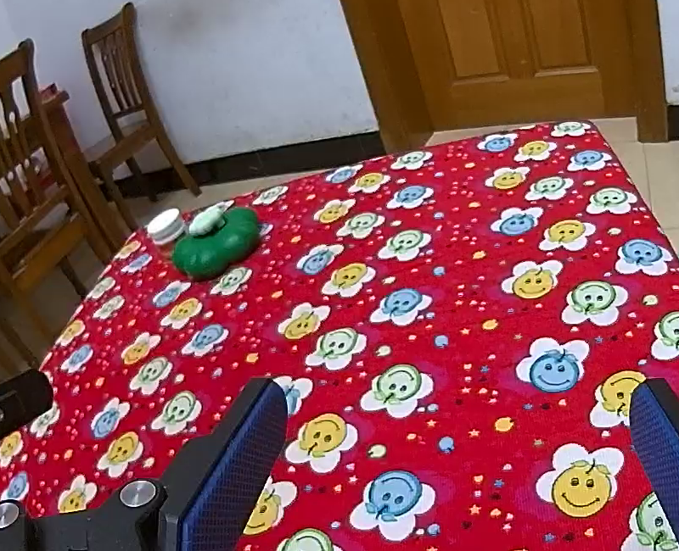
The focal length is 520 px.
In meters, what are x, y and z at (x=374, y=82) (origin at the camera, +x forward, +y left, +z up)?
(1.708, -0.102, 0.655)

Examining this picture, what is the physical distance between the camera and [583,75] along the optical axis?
1.545 meters

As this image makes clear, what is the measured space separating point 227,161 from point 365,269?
197.3 centimetres

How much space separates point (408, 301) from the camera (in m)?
0.347

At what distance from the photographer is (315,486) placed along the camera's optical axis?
0.840 feet

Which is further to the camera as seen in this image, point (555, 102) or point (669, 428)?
point (555, 102)

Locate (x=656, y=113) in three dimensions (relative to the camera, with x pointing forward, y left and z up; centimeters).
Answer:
(133.0, -94.7, 49.9)

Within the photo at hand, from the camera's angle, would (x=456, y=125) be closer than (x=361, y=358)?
No

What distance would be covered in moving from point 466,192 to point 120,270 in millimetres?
401

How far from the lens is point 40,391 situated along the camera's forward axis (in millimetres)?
193

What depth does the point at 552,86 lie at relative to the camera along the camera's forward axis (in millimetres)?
1623

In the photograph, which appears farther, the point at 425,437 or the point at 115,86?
the point at 115,86

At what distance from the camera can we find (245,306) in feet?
1.373

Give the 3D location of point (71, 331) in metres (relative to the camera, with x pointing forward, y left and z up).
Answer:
(0.504, 0.288, -0.060)

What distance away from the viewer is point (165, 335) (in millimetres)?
429

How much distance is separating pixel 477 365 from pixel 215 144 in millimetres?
2116

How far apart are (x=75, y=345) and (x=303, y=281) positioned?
0.258m

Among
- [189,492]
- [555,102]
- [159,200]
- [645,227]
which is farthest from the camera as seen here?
[159,200]

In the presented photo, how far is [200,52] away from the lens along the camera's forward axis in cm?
191.9

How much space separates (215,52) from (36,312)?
116.9 centimetres

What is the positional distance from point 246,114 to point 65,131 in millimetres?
763

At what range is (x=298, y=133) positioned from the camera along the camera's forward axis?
1995 mm

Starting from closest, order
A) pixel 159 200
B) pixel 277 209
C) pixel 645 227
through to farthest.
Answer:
pixel 645 227, pixel 277 209, pixel 159 200
